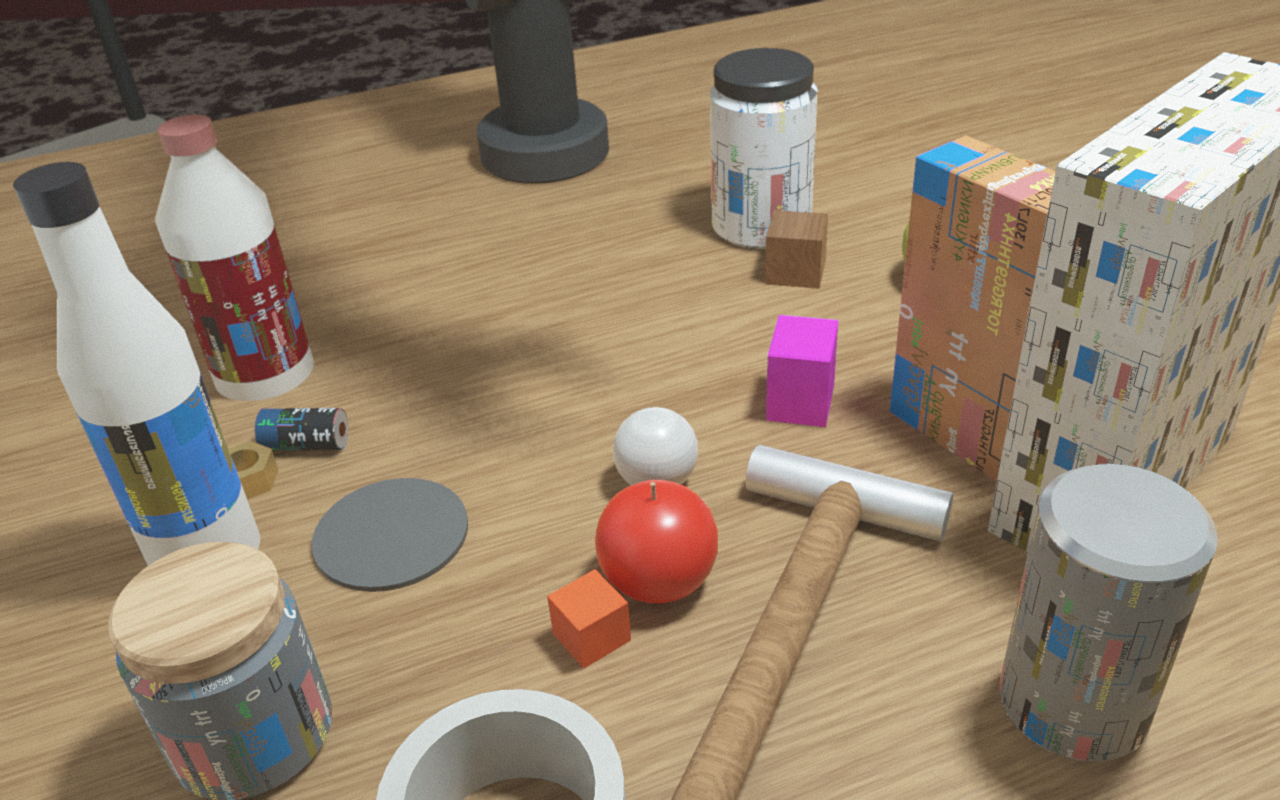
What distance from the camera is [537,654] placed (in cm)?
55.3

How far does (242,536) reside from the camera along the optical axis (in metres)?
0.606

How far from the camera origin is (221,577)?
473 millimetres

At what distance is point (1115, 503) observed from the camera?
0.442 meters

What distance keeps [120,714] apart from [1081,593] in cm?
44.4

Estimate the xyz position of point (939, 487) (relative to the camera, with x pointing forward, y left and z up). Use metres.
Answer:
(0.632, -0.171, -0.050)

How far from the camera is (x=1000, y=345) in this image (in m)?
0.588

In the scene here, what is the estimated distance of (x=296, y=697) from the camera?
1.585 feet

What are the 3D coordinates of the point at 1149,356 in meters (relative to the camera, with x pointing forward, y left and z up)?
(0.481, -0.221, 0.019)

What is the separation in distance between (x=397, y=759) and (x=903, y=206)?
622 mm

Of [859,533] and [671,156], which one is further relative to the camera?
[671,156]

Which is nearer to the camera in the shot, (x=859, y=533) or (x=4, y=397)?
(x=859, y=533)

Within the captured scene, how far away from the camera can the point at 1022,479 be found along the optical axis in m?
0.567

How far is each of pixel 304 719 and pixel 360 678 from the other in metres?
0.056

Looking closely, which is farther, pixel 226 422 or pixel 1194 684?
pixel 226 422

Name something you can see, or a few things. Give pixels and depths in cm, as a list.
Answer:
- box (1150, 291): 46.6 cm
- hammer (798, 598): 53.9 cm

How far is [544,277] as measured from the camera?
84.0 centimetres

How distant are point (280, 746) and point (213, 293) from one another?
12.36 inches
